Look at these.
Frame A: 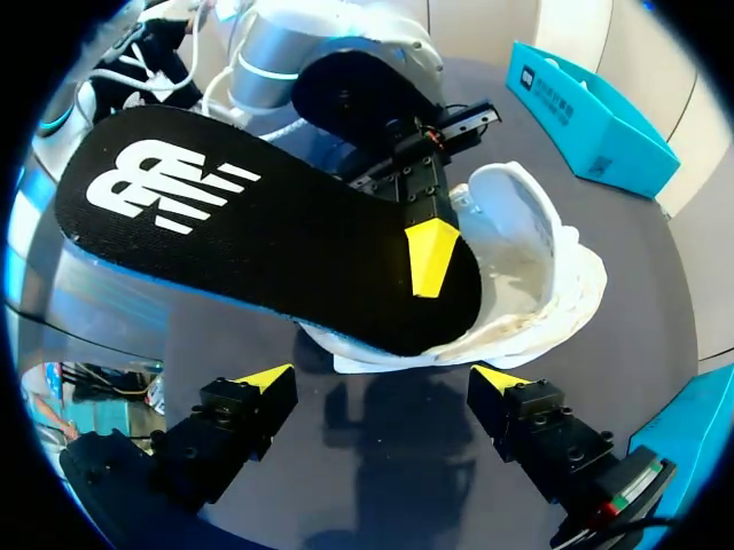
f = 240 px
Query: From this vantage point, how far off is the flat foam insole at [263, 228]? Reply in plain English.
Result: The z-distance from the camera to the flat foam insole at [263, 228] is 6.9 cm.
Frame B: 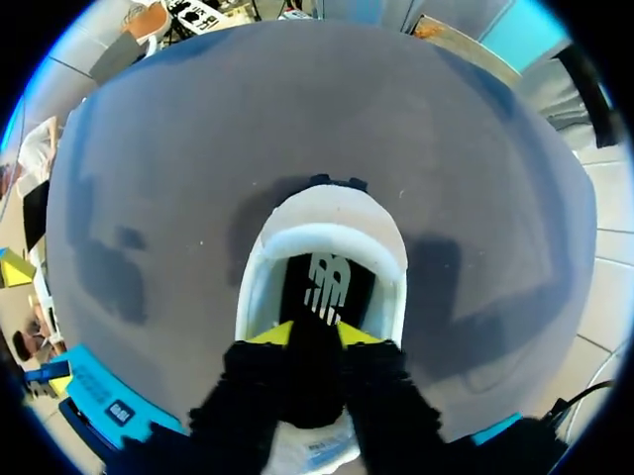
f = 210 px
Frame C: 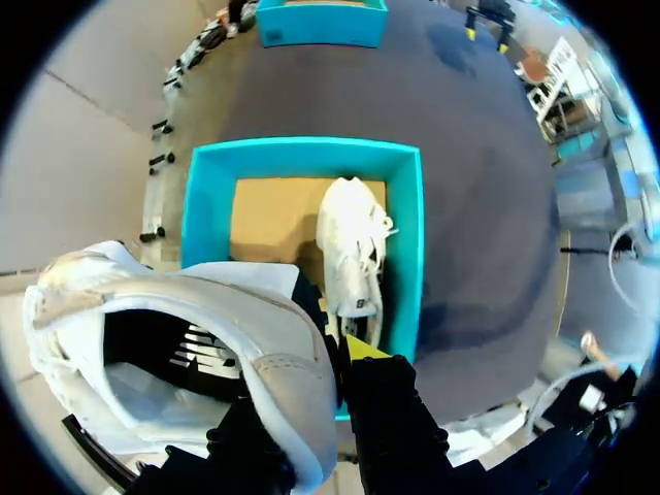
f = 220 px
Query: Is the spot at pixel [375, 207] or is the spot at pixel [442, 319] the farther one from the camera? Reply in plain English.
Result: Comparing the spot at pixel [375, 207] with the spot at pixel [442, 319], the object at greater depth is the spot at pixel [442, 319].
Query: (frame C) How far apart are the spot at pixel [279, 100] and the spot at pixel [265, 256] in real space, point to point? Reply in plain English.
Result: The distance from the spot at pixel [279, 100] to the spot at pixel [265, 256] is 32.9 cm.
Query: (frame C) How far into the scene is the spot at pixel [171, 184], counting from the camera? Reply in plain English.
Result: The distance from the camera to the spot at pixel [171, 184] is 112.3 cm.
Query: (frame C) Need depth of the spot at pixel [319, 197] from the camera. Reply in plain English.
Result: The estimated depth of the spot at pixel [319, 197] from the camera is 37.4 cm.
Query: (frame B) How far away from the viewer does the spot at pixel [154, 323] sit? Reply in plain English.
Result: The spot at pixel [154, 323] appears at a camera distance of 19.1 cm.
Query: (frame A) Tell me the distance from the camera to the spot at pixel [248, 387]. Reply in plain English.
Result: The spot at pixel [248, 387] is at a depth of 7.0 cm.
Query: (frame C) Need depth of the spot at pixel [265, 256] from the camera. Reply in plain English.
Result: The picture puts the spot at pixel [265, 256] at a depth of 37.1 cm.
